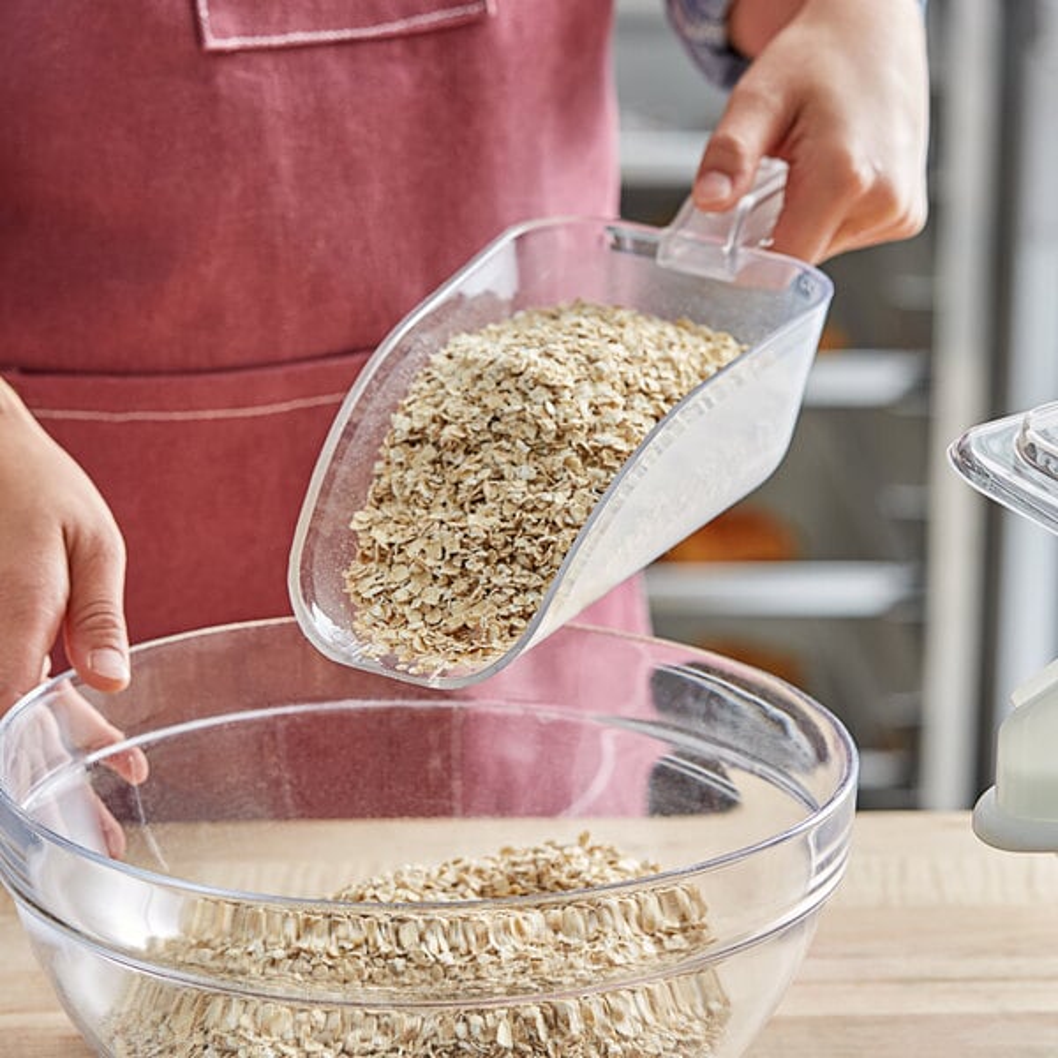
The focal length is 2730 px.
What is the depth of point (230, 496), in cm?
106.2
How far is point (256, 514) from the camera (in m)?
1.067
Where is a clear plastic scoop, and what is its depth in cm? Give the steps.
Location: (665, 457)
Opposite edges: (295, 595), (797, 261)
Size in pixels = √((797 - 295)² + (595 - 261)²) = 603 px
Real size ≈ 19.0 cm
Distance from the camera = focal length · real size / size in pixels = 2730 · 19.0 / 603 = 86.0 cm
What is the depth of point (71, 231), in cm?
101.8
